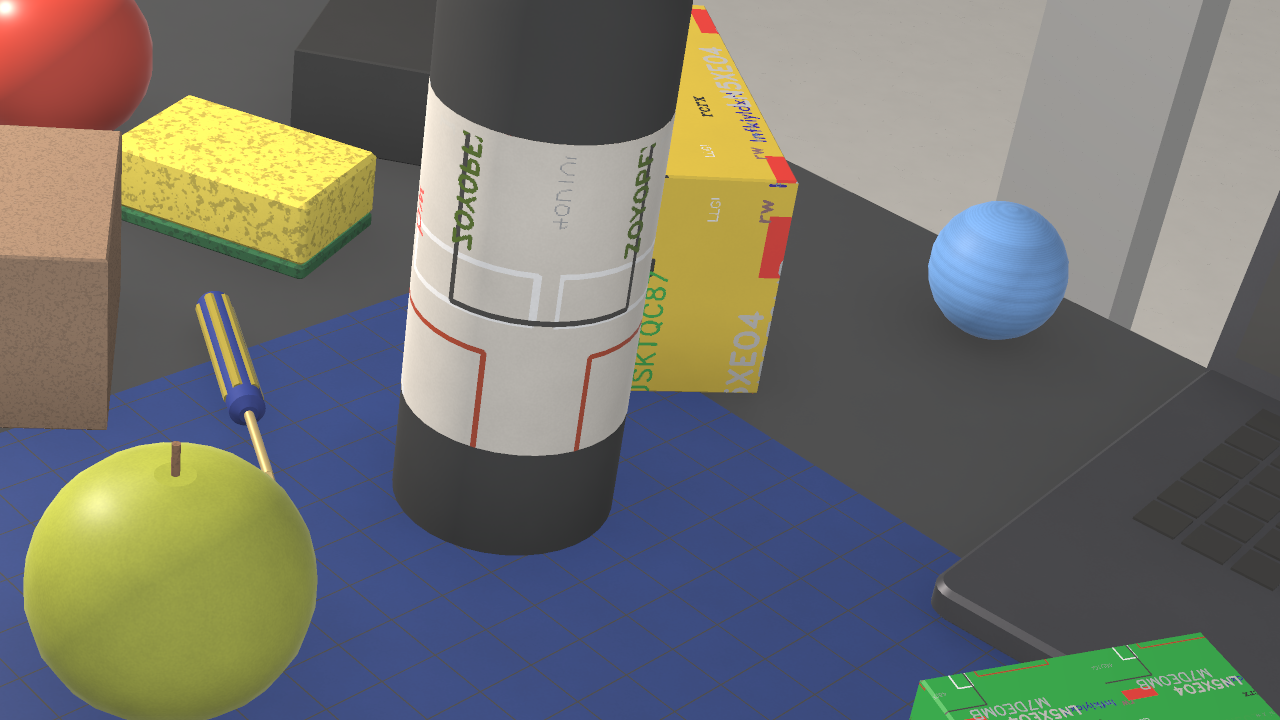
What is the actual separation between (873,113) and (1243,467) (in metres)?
2.634

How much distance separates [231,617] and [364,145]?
1.301ft

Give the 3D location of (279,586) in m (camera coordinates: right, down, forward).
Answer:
(-0.098, 0.062, 0.560)

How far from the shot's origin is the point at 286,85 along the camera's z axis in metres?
0.965

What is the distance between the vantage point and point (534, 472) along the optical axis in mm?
660

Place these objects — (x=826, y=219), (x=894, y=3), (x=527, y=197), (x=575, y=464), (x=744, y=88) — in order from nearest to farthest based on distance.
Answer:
(x=527, y=197) → (x=575, y=464) → (x=744, y=88) → (x=826, y=219) → (x=894, y=3)

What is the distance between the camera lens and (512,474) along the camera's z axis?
659 millimetres

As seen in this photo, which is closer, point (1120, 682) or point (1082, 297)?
point (1120, 682)

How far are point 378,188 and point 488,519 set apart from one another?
262mm

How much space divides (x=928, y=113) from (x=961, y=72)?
21.3 cm

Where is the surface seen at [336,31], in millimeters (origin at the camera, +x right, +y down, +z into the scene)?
(-135, -146, 912)

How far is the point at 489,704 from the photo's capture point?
0.612 metres

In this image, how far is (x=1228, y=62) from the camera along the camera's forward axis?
378.4 cm

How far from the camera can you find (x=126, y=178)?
2.696 feet

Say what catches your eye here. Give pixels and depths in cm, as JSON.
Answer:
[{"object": "screwdriver", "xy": [233, 367], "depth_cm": 72.4}]

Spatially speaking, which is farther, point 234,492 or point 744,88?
point 744,88

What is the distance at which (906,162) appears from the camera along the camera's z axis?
126.34 inches

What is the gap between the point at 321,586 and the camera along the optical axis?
64.9 cm
